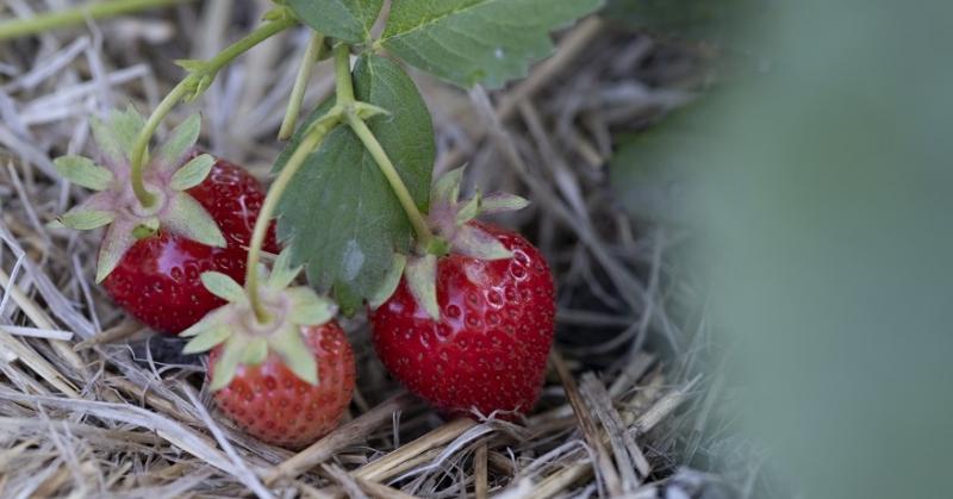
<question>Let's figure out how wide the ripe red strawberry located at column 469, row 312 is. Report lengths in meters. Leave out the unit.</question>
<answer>0.031</answer>
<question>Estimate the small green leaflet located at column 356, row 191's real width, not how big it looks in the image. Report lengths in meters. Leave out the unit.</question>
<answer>0.026</answer>
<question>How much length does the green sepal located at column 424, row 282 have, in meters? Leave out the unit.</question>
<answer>0.011</answer>
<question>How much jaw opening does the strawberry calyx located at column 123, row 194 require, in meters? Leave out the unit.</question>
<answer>0.028</answer>
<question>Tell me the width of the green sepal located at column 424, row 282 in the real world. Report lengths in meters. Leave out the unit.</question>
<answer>0.005</answer>
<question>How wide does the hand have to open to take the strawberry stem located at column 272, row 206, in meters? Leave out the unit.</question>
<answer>0.002</answer>
